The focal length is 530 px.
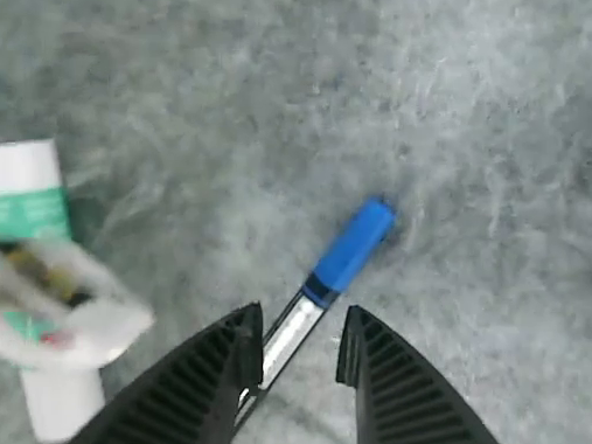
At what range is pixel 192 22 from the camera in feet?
0.456

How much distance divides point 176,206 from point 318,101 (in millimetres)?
48

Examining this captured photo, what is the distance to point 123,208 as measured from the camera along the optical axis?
0.491 feet

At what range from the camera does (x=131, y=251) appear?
0.152 m

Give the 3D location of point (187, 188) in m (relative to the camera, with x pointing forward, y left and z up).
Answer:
(0.147, 0.030, 0.009)

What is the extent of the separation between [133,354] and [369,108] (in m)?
0.099

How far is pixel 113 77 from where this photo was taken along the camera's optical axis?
0.144 metres

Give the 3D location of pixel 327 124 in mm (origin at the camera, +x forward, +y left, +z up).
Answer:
(140, -8, 26)

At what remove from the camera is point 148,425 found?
0.297 feet

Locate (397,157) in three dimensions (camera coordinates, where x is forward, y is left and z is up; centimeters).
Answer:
(14.0, -2.7, 1.7)

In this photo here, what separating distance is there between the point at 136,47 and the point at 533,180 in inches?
4.34

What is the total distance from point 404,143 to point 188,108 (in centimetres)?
5.8

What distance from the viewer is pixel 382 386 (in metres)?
0.102

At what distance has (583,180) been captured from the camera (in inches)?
5.41

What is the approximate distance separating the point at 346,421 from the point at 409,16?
0.114 m

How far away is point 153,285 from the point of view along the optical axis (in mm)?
153

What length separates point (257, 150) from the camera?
14.3 cm
